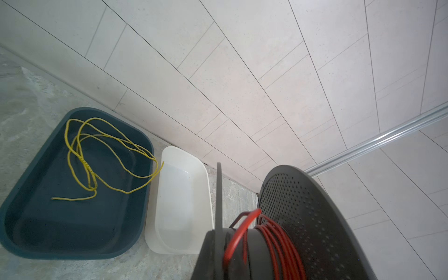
Measured from the camera, the point at (x=356, y=9) is 34 cm away.
Relative to the camera, the point at (x=285, y=23) sits at a depth of 35 cm.
The point at (x=63, y=55) is at a depth of 34 cm.
